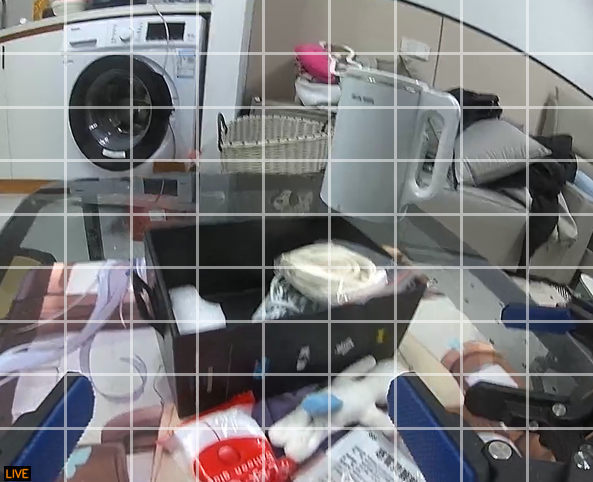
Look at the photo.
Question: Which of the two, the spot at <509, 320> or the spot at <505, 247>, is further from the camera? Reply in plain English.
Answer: As for the spot at <509, 320> and the spot at <505, 247>, the farther away is the spot at <505, 247>.

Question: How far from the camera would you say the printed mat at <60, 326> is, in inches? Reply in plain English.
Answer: In this image, the depth of the printed mat at <60, 326> is roughly 8.9 inches.

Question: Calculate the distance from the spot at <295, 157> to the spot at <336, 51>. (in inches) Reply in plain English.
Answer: Measured point to point, the spot at <295, 157> and the spot at <336, 51> are 32.0 inches apart.

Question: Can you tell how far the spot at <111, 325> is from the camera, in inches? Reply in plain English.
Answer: The spot at <111, 325> appears at a camera distance of 9.6 inches.

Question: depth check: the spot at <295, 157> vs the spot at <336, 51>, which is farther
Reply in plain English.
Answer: When the spot at <295, 157> and the spot at <336, 51> are compared by camera distance, the farther is the spot at <336, 51>.

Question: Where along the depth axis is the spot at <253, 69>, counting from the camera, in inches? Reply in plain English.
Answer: In camera coordinates, the spot at <253, 69> has a depth of 66.5 inches.

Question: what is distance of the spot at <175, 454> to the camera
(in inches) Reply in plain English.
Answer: The image puts the spot at <175, 454> at a depth of 6.4 inches.

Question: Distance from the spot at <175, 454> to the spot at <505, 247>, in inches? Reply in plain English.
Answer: The distance of the spot at <505, 247> from the spot at <175, 454> is about 62.1 inches.

